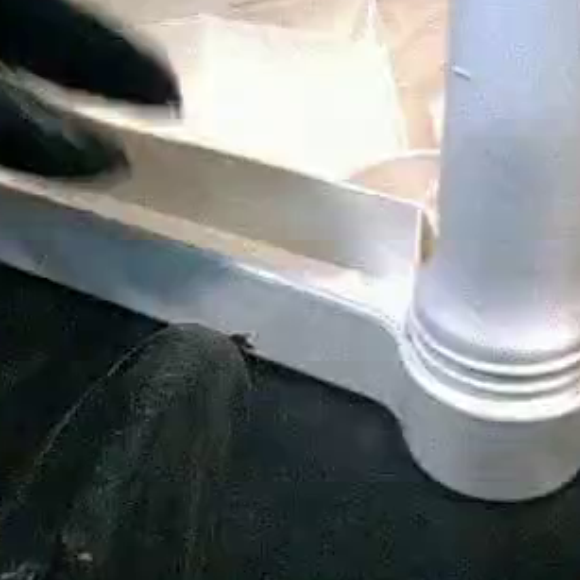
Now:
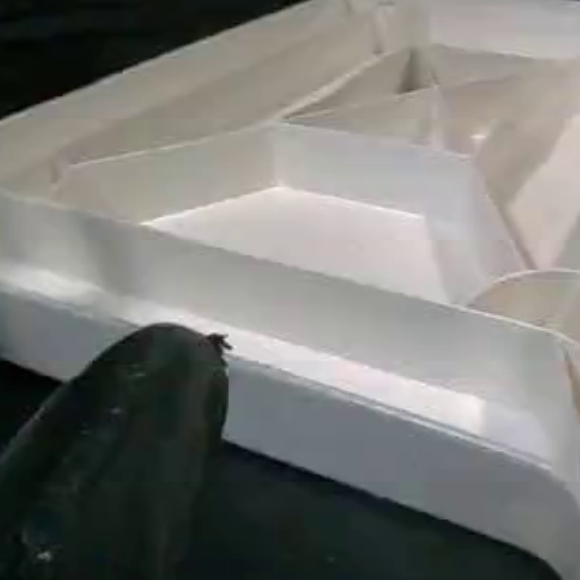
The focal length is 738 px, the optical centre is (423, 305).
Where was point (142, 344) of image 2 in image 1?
on the gripper
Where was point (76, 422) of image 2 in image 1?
on the gripper
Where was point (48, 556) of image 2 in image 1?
on the gripper
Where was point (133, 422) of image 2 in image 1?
on the gripper
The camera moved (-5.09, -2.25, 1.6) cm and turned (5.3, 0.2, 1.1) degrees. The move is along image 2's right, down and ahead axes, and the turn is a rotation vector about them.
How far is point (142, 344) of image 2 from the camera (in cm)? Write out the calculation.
In image 1: it moves with the camera, so can't triangulate
Depth ≈ 8.5 cm
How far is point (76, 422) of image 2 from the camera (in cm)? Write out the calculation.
In image 1: it moves with the camera, so can't triangulate
Depth ≈ 7.1 cm
